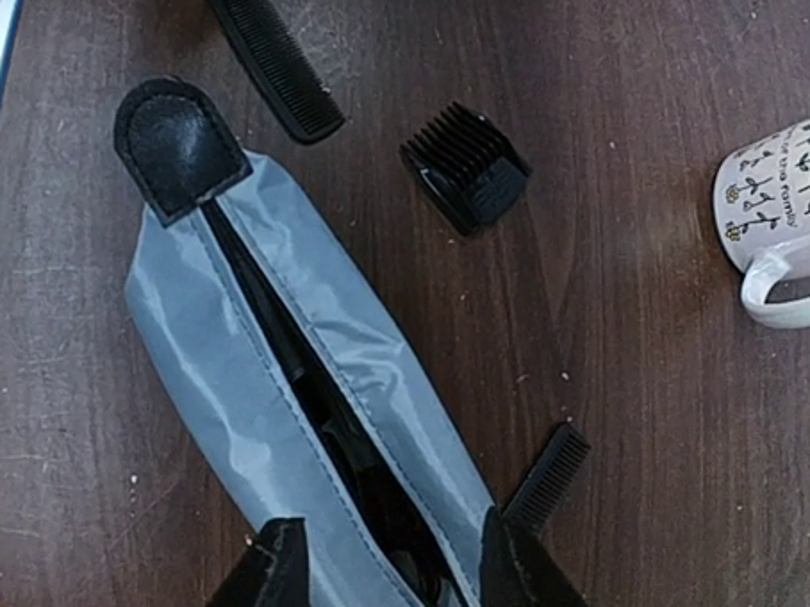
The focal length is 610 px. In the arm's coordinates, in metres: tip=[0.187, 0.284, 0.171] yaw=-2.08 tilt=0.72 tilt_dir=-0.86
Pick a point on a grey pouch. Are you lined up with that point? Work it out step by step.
Grey pouch: pixel (298, 386)
Where the gripper would land if lowered vertically: (317, 477)
Gap right in the image ≈ -0.005 m
Gap up in the image ≈ 0.027 m
Image right, in the arm's axes = (cos(yaw), sin(yaw)) = (cos(-2.08), sin(-2.08)) = (-0.487, -0.873)
Image up, in the arm's axes = (-sin(yaw), cos(yaw)) = (0.873, -0.487)
Move = gap right × image right + gap up × image up = -0.005 × (-0.487, -0.873) + 0.027 × (0.873, -0.487) = (0.026, -0.009) m
Goal = tip + move = (0.187, 0.284) + (0.026, -0.009) = (0.213, 0.275) m
Distance to move = √(0.026² + (-0.009)²) = 0.028 m
Lined up (within 0.02 m)? 0.028 ≥ 0.02, so no
